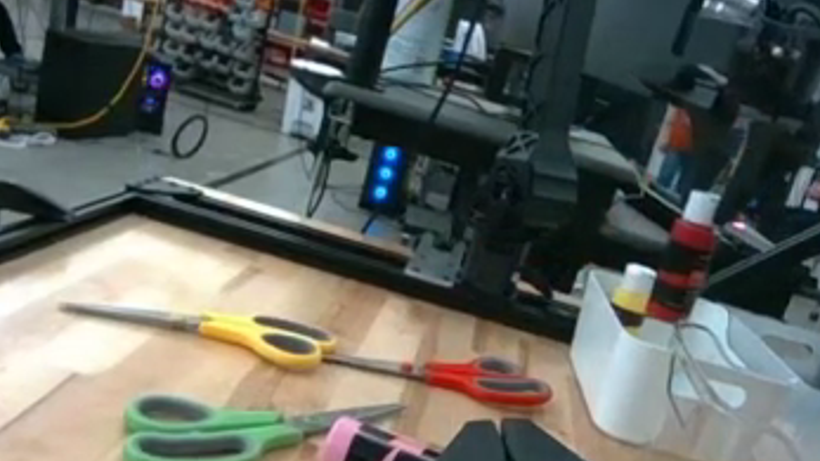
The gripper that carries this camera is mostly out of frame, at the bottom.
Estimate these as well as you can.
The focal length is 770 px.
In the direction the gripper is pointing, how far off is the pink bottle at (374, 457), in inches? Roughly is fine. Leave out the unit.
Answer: 10
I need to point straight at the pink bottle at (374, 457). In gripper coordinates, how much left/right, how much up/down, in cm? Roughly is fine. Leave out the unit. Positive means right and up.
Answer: -4, -15
